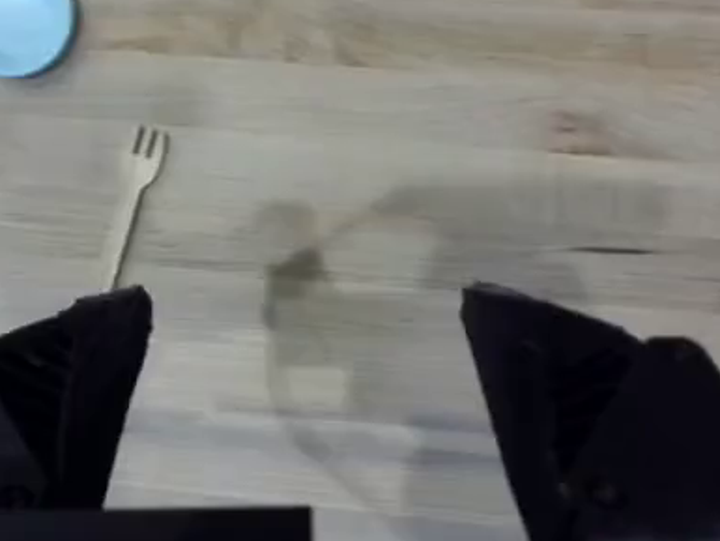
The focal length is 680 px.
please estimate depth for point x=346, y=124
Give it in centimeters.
43.1 cm

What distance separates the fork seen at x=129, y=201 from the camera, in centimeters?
42.8 cm

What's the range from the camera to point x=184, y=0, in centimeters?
42.5 cm

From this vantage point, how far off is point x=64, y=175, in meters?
0.427 m

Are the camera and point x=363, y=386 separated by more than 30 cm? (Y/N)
Y

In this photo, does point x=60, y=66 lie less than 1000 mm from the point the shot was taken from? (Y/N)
Y

